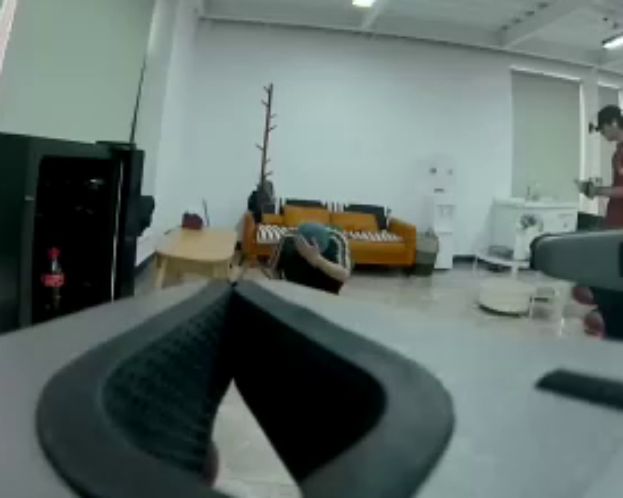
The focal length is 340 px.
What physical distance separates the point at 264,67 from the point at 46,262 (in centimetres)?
358.4

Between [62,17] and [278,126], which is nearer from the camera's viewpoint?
[62,17]

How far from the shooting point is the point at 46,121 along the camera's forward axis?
1.320 metres

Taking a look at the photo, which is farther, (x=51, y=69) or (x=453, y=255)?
(x=453, y=255)

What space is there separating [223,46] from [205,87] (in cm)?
57.1

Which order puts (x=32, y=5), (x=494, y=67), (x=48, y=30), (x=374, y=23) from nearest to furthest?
(x=32, y=5)
(x=48, y=30)
(x=374, y=23)
(x=494, y=67)

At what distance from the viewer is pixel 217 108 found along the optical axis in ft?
11.953

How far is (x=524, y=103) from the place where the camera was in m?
4.364

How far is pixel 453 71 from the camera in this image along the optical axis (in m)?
4.030

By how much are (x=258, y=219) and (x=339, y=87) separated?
204.5cm

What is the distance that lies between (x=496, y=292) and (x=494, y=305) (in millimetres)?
113

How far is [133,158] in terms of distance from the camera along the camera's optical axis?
79.7 cm

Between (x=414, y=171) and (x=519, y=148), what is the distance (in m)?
1.677

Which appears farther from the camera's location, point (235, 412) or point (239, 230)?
point (239, 230)

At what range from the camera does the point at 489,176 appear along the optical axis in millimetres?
4421

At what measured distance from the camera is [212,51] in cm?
346.5

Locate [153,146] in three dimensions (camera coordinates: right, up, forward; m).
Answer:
(-1.366, 0.832, 2.675)

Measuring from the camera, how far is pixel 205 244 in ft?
7.758

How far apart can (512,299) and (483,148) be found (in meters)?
2.300

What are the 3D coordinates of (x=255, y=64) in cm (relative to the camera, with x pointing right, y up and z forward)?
(-60.5, 214.4, 360.0)

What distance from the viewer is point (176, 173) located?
11.467 feet

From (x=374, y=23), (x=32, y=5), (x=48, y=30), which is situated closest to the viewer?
(x=32, y=5)

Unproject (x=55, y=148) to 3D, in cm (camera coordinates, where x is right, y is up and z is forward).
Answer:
(-47.5, 15.6, 51.1)
